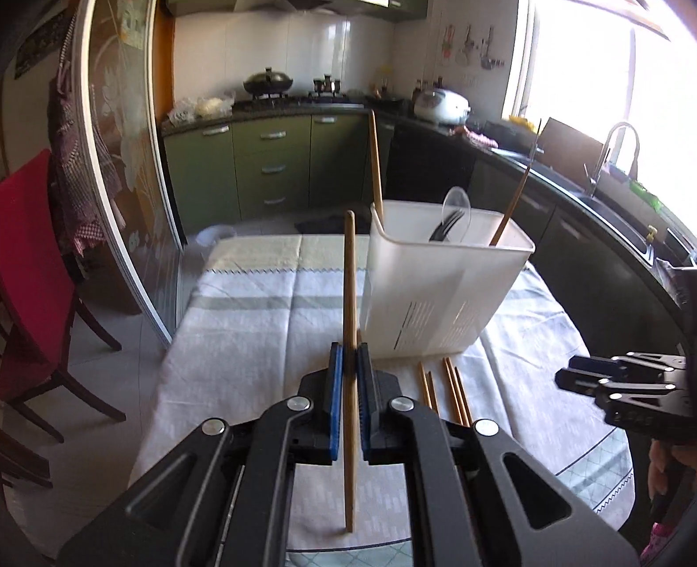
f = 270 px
1. How far from the camera would you say point (322, 87) is? Measure in m. Number only.
1.49
2. How far from the camera would you say point (330, 276) is? Measure in m. Number only.
0.38
3. How far from the camera would you say point (352, 60) is? Measure in m. Number only.
1.63
4. How far from the camera would you say point (143, 319) is? Measure in m. Number only.
1.11
